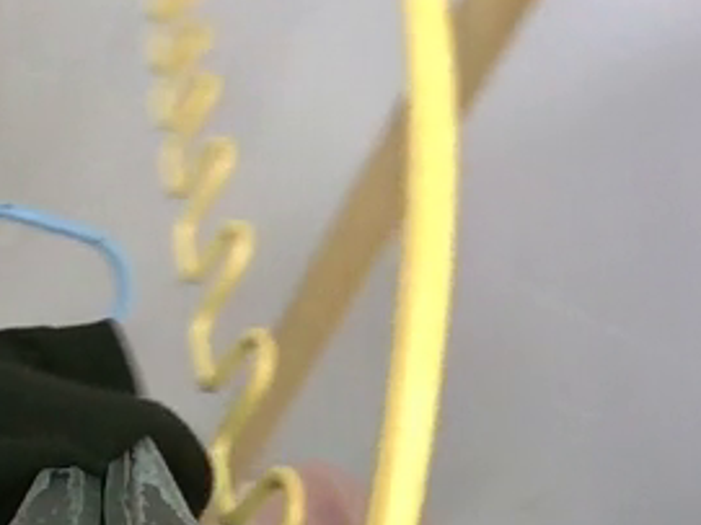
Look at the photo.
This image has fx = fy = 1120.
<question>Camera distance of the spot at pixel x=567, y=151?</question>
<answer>68.1 cm.</answer>
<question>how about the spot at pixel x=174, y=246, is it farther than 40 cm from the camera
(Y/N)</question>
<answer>Y.</answer>
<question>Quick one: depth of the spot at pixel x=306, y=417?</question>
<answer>80.0 cm.</answer>
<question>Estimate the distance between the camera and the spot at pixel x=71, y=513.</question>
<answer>10.6 cm.</answer>
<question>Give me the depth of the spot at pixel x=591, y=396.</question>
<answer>77.3 cm.</answer>
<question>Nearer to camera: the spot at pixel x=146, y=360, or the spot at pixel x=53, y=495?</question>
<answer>The spot at pixel x=53, y=495.</answer>
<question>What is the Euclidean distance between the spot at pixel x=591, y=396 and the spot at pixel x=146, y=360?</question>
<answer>29.8 cm.</answer>
